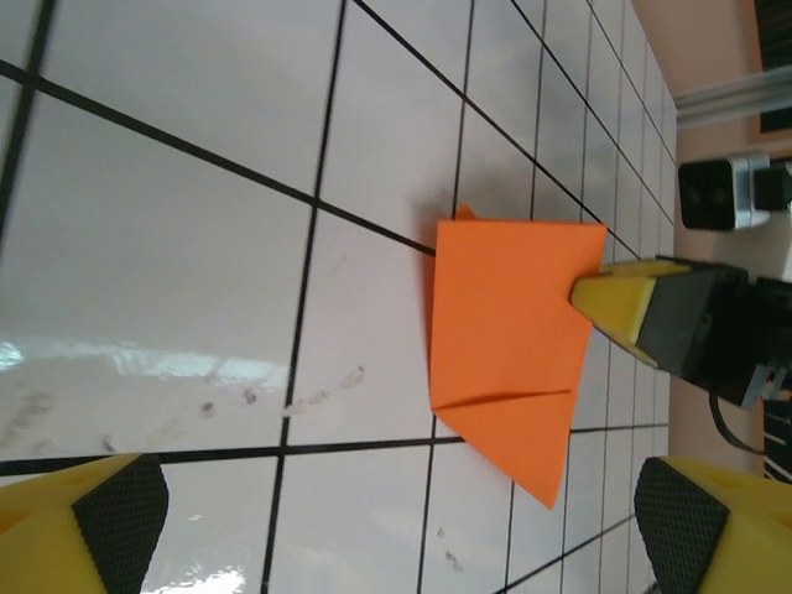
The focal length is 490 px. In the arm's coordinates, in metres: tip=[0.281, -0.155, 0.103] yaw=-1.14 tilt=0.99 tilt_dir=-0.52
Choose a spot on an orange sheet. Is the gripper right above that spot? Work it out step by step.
Orange sheet: at (510, 337)
Going straight down, the gripper lands at: (165, 417)
Error right in the picture ≈ 0.171 m
Error up in the picture ≈ 0.023 m
Picture right, in the arm's axes = (cos(yaw), sin(yaw)) = (cos(-1.14), sin(-1.14)) = (0.418, -0.909)
Picture up, in the arm's axes = (-sin(yaw), cos(yaw)) = (0.909, 0.418)
Move = error right × picture right + error up × picture up = 0.171 × (0.418, -0.909) + 0.023 × (0.909, 0.418) = (0.092, -0.146) m
Goal = tip + move = (0.281, -0.155) + (0.092, -0.146) = (0.373, -0.301) m
Distance to move = √(0.092² + (-0.146)²) = 0.173 m
Lined up (within 0.02 m)? 0.173 ≥ 0.02, so no
